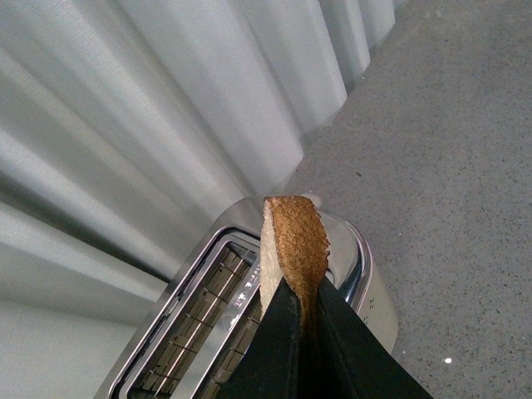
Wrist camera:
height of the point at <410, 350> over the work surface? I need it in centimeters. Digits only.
0.0
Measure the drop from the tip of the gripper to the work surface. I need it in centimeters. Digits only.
30.9
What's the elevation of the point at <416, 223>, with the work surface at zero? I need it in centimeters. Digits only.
0.0
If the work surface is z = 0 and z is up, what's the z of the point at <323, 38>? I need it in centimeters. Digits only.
13.0
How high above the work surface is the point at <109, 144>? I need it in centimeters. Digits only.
24.0
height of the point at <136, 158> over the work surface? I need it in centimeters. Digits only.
20.6
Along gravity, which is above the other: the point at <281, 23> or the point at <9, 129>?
point at <9, 129>
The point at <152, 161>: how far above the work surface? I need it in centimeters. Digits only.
19.4
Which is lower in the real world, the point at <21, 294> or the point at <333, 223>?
point at <333, 223>
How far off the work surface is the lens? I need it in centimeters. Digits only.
39.7
